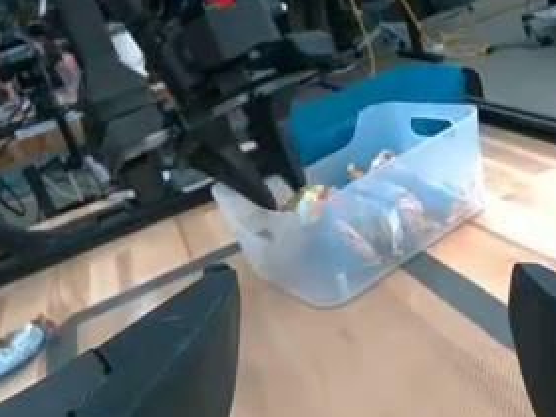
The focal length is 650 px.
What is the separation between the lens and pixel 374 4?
4.99 m

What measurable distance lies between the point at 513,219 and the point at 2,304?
0.51m

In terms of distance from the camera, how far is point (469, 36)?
4.87 m

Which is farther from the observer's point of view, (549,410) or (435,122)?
(435,122)

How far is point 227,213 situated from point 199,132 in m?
0.10

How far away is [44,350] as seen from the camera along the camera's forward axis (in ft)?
1.81

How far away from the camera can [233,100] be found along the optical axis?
43.9cm

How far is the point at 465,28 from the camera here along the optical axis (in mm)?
5205

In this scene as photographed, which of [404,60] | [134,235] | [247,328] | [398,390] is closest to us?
[398,390]

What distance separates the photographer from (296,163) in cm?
46.7

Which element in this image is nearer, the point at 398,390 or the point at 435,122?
the point at 398,390

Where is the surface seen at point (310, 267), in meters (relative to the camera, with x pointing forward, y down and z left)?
(0.455, 0.041, -0.024)

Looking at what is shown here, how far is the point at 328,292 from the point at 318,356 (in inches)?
2.29

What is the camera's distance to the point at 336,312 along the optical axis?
17.95 inches

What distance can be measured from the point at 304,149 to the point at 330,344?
0.33 m

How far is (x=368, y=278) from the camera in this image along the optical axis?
46.9cm

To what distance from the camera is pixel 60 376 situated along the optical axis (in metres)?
0.07

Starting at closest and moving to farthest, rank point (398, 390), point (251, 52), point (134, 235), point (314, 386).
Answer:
1. point (398, 390)
2. point (314, 386)
3. point (251, 52)
4. point (134, 235)

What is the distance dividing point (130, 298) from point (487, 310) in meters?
0.33

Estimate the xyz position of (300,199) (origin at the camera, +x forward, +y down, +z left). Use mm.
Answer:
(449, -7, -17)

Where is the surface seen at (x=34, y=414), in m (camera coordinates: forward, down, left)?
(0.062, 0.019, 0.022)

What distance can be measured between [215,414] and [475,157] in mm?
447

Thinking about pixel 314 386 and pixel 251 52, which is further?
pixel 251 52
